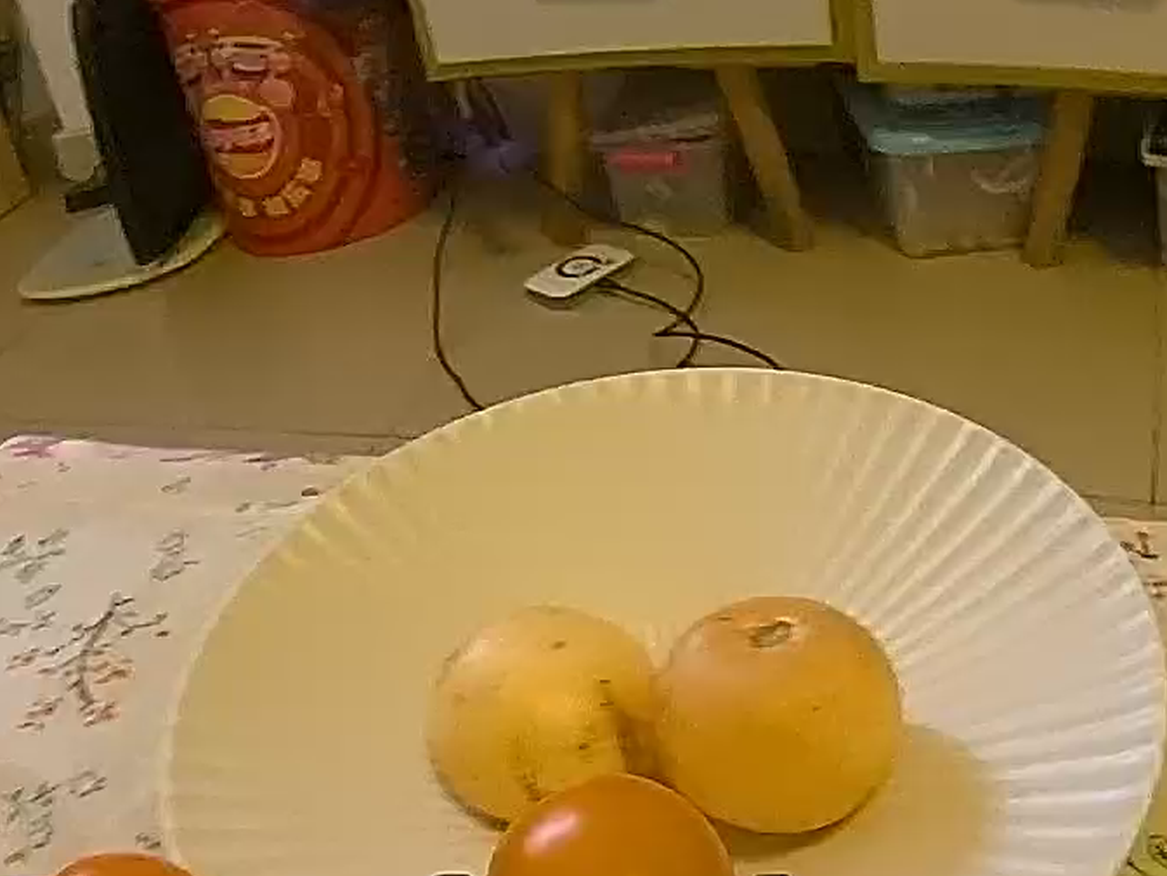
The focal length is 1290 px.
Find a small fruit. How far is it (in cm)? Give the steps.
Location: (779, 703)
Edge pixels: (658, 715), (902, 715)
Apparent size = 902 - 658 = 244 px
Real size ≈ 4.9 cm
Depth = focal length · real size / apparent size = 1290 · 4.9 / 244 = 25.9 cm
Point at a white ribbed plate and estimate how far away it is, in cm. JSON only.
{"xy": [654, 500], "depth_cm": 33.2}
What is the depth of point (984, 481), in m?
0.299
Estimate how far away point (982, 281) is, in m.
1.055
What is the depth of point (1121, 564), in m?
0.265
